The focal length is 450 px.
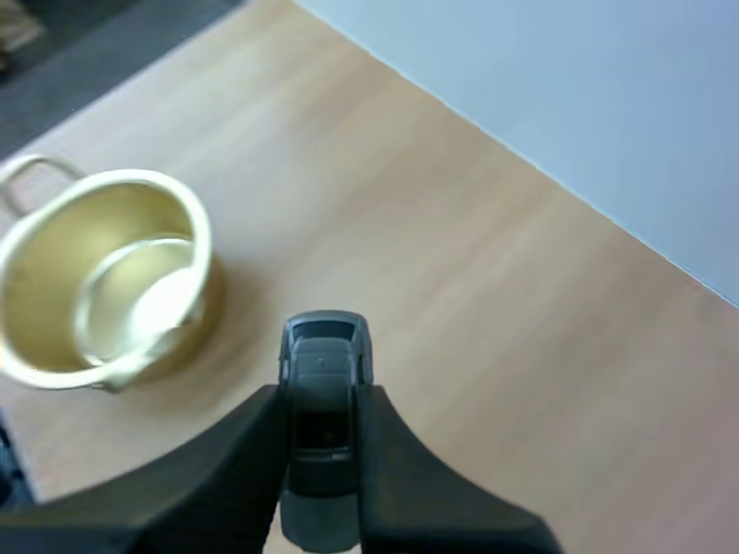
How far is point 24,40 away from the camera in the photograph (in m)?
1.693

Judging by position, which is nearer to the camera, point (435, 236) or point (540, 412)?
point (540, 412)

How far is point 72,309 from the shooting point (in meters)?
0.366

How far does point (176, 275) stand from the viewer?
379 mm

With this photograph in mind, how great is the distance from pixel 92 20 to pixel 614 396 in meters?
2.155

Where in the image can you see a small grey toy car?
[325, 398]

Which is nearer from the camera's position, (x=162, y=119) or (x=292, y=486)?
(x=292, y=486)

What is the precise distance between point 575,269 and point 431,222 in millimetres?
115

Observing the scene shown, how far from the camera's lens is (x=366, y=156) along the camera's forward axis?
404 millimetres

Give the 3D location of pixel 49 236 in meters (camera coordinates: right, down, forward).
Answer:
(-0.253, -0.036, 0.346)

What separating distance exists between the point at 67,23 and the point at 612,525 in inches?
89.03

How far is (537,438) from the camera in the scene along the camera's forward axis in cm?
28.6

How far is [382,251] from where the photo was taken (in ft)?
1.182

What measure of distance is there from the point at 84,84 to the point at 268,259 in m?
1.637

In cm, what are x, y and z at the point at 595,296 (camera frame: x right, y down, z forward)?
(16.0, 1.0, 32.0)

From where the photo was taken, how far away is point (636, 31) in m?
0.231

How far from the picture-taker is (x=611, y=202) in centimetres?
33.2
